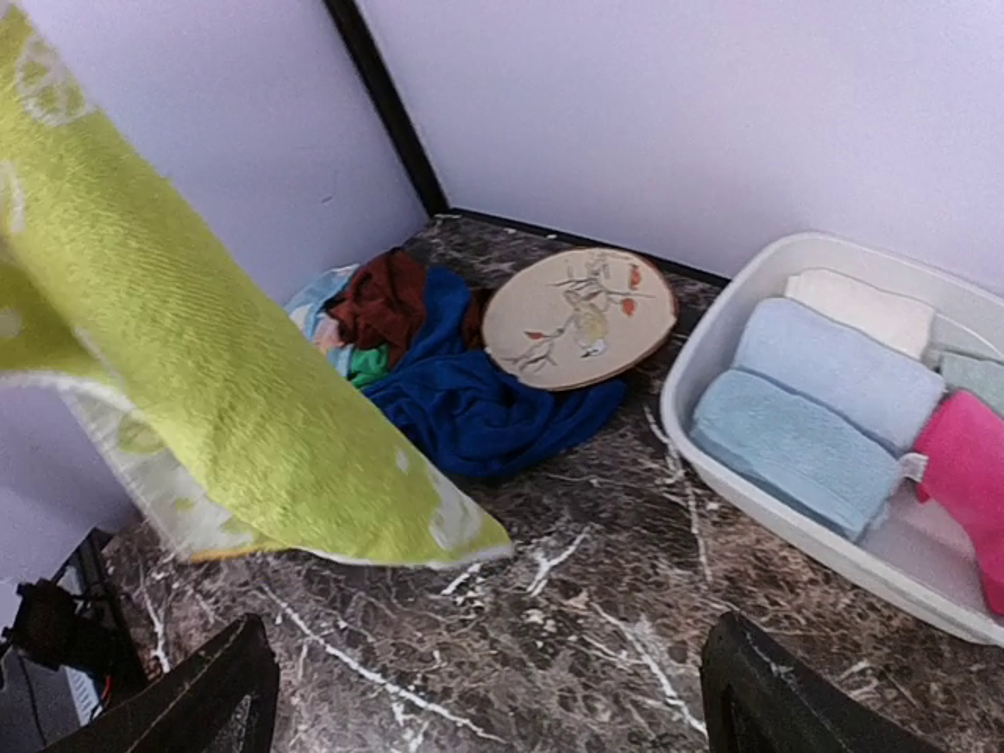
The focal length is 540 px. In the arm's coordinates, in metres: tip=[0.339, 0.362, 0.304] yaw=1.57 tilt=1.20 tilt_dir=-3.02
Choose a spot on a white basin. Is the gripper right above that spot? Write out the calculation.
White basin: at (706, 336)
Spot straight below the gripper: (619, 733)
Gap right in the image ≈ 0.112 m
Gap up in the image ≈ 0.266 m
Image right, in the arm's axes = (cos(yaw), sin(yaw)) = (cos(1.57), sin(1.57)) = (0.001, 1.000)
Image up, in the arm's axes = (-sin(yaw), cos(yaw)) = (-1.000, 0.001)
Move = gap right * image right + gap up * image up = 0.112 * (0.001, 1.000) + 0.266 * (-1.000, 0.001) = (-0.266, 0.112) m
Goal = tip + move = (0.339, 0.362) + (-0.266, 0.112) = (0.073, 0.474) m
Length of the move = sqrt((-0.266)^2 + 0.112^2) = 0.289 m
Lined up (within 0.02 m)? 0.289 >= 0.02, so no
